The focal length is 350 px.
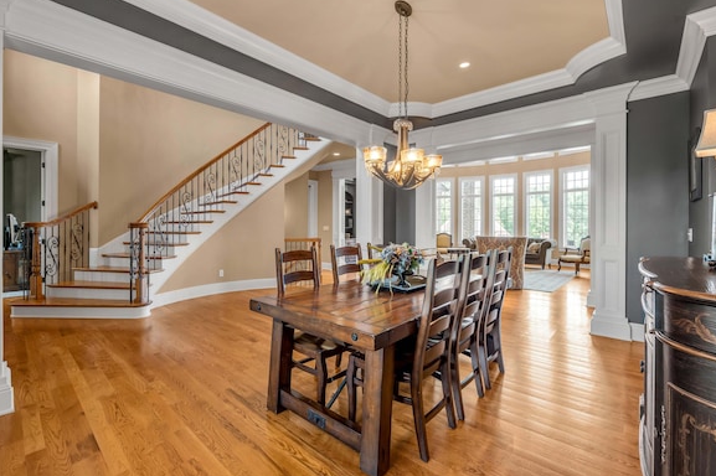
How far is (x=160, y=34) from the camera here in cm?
268

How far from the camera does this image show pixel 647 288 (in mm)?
1586

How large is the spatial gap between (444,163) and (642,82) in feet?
12.9

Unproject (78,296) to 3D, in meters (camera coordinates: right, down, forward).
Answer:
(-3.80, 0.80, 4.56)

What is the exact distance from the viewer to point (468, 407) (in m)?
2.41

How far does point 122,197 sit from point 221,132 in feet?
7.25

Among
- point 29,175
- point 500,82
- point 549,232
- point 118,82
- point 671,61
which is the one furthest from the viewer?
point 549,232

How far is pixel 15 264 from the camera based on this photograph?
5397 millimetres

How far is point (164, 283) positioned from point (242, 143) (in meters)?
2.94

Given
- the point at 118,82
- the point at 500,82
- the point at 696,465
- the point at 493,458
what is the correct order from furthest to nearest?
the point at 118,82, the point at 500,82, the point at 493,458, the point at 696,465

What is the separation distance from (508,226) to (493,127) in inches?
287

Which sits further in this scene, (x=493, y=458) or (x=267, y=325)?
(x=267, y=325)

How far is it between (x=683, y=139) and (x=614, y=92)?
815 millimetres

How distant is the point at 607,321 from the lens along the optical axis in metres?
4.05

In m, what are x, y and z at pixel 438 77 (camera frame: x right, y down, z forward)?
(0.91, -1.83, 3.93)

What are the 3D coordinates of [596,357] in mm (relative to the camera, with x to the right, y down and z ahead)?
(2202, 1107, 3358)

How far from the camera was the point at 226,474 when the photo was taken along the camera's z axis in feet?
5.54

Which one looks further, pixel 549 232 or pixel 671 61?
pixel 549 232

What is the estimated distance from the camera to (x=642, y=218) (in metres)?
3.93

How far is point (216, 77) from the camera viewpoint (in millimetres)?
3141

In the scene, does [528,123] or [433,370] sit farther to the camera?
[528,123]

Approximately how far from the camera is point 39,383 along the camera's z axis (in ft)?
8.30

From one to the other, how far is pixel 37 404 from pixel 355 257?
2.50 metres
